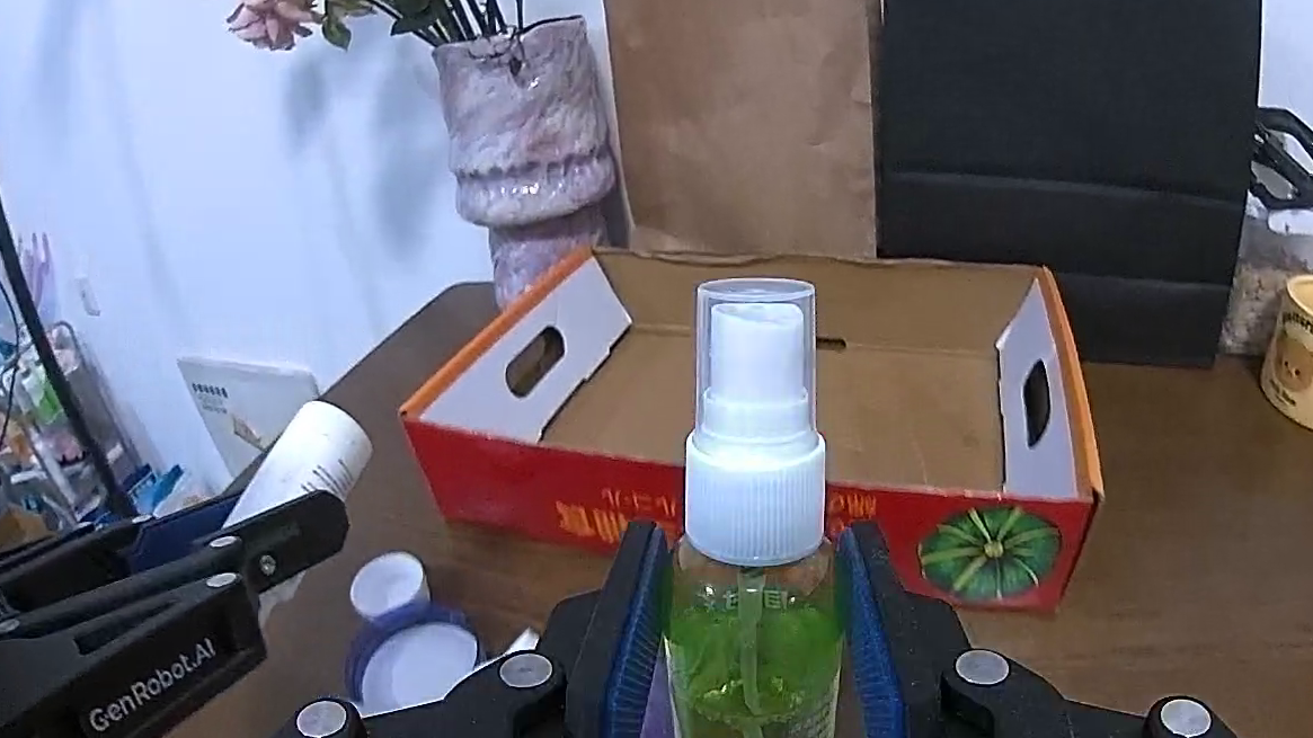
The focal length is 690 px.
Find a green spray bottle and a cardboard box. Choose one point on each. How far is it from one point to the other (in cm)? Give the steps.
Green spray bottle: at (753, 638), depth ≈ 9.8 cm
Cardboard box: at (954, 403), depth ≈ 41.2 cm
Offset across the image ≈ 12.4 cm
Depth offset = 41.2 - 9.8 = 31.4 cm
Straight-line distance = sqrt(offset across the image^2 + depth offset^2) = sqrt(12.4^2 + 31.4^2) = 33.8 cm
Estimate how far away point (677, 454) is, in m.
0.390
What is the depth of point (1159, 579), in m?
0.277
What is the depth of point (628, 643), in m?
0.082
